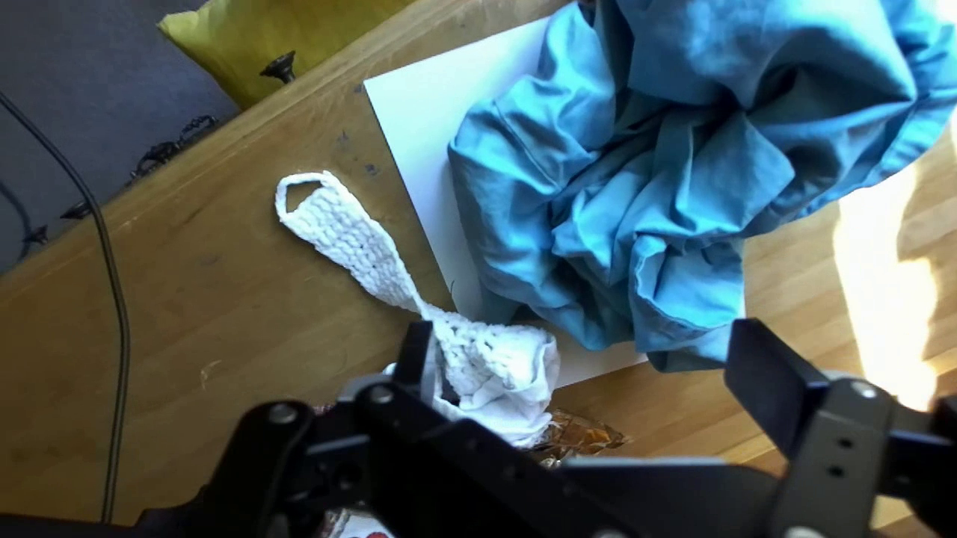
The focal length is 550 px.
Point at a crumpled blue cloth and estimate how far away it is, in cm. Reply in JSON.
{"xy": [673, 172], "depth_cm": 29.8}
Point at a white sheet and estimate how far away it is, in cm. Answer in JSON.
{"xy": [425, 143], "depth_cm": 34.7}
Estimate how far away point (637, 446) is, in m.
0.508
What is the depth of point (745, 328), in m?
0.152
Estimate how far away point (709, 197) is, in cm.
28.2
